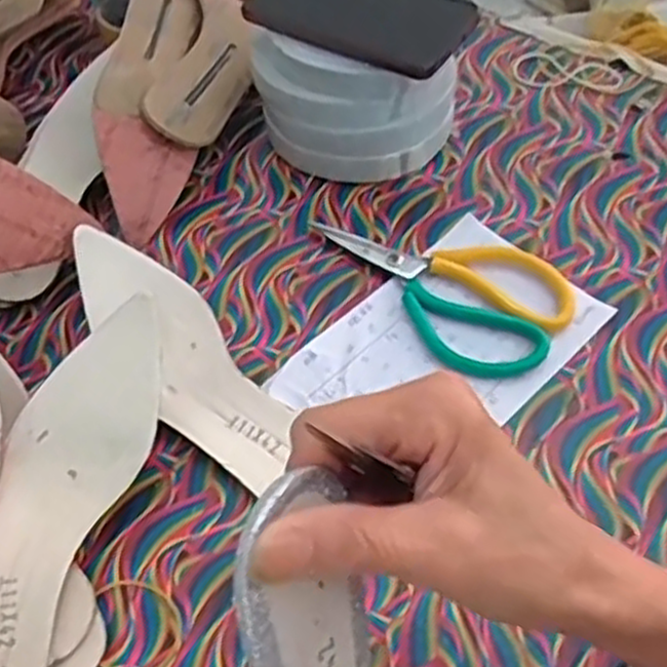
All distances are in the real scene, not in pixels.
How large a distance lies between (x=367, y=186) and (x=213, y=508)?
0.286m

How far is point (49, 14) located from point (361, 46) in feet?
1.296

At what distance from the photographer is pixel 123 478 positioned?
1.525 ft

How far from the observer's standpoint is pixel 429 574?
241mm

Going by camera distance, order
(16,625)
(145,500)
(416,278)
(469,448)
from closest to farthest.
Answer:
1. (469,448)
2. (16,625)
3. (145,500)
4. (416,278)

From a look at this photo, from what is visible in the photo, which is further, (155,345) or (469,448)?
(155,345)

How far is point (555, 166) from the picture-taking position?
634 millimetres

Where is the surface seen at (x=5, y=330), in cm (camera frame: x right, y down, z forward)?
(-23.5, -0.2, 56.8)

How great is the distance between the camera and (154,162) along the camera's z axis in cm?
61.5

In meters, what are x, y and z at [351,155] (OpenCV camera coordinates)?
(0.013, -0.136, 0.623)

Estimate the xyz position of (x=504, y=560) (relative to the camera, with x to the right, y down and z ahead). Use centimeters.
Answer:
(5.2, 7.0, 24.7)

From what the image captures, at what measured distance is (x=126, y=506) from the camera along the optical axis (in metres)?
0.479

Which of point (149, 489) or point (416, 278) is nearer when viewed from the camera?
point (149, 489)

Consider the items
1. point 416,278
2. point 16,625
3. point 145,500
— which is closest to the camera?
point 16,625

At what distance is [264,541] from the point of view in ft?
0.743

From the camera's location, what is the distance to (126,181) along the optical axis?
60.6cm

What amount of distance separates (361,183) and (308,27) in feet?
0.399

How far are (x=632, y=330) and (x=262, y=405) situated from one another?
0.251 meters

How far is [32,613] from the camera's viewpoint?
1.391 ft

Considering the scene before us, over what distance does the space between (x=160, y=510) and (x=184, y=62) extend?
1.250 ft

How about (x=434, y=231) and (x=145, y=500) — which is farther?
(x=434, y=231)

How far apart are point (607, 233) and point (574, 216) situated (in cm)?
2.8

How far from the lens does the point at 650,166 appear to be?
2.063 feet
